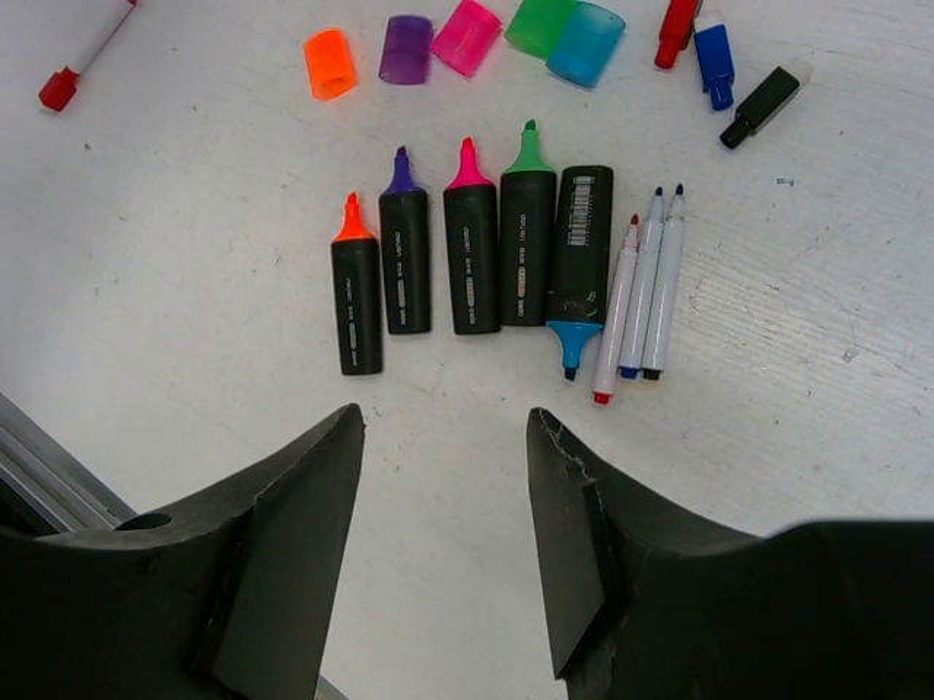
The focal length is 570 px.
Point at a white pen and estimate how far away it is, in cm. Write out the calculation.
Pixel: (607, 365)
Opposite edges: (602, 403), (635, 216)
Size in pixels = √((635 - 602)² + (403 - 216)²) = 190 px
Real size ≈ 8.7 cm
Depth = focal length × real size / size in pixels = 570 × 8.7 / 190 = 26.1 cm
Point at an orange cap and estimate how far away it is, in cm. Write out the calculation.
Pixel: (332, 73)
Opposite edges: (320, 33), (337, 94)
Size in pixels = √((337 - 320)² + (94 - 33)²) = 63 px
Real size ≈ 3.4 cm
Depth = focal length × real size / size in pixels = 570 × 3.4 / 63 = 30.8 cm
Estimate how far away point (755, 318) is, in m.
0.246
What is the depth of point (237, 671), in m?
0.074
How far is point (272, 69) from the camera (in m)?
0.347
